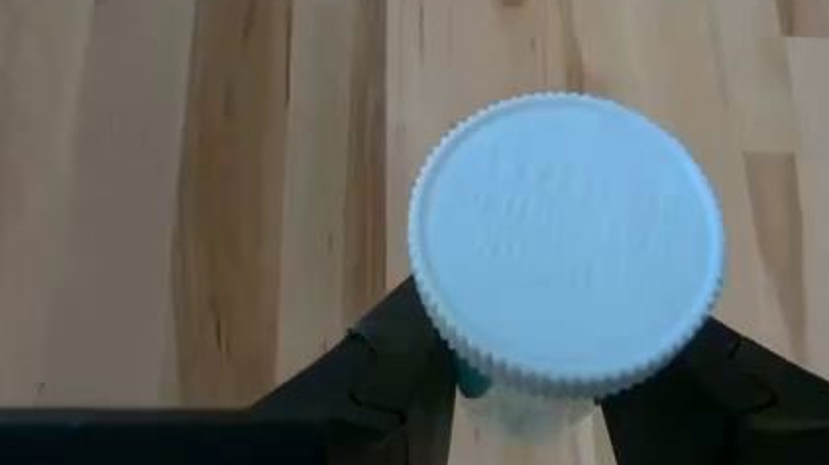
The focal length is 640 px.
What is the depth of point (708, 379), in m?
0.07
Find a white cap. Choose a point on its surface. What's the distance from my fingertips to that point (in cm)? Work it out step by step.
Where the fingertips would meet: pixel (534, 286), depth ~ 11.0 cm
White cap: pixel (570, 238), depth ~ 6.5 cm
Forward = object depth - fingertip depth = 6.5 - 11.0 = -4.5 cm
Right of the fingertips ~ 0.0 cm
Down from the fingertips ~ -1.3 cm
Distance = sqrt(forward**2 + right**2 + down**2) = sqrt((-4.5)**2 + 0.0**2 + (-1.3)**2) = 4.7 cm
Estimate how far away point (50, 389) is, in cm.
24.1
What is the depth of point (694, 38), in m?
0.34
